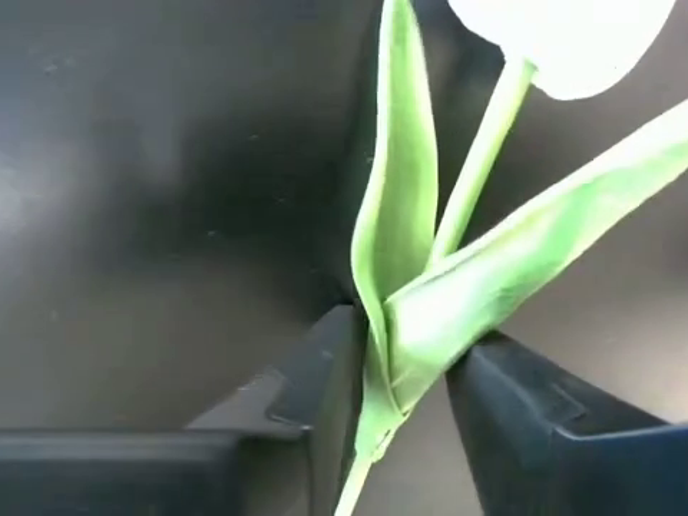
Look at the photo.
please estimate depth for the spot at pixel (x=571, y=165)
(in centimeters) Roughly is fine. 8cm.
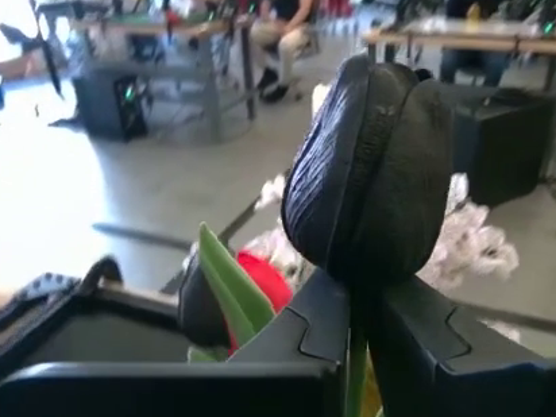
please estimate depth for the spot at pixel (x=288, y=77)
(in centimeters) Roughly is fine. 413cm.
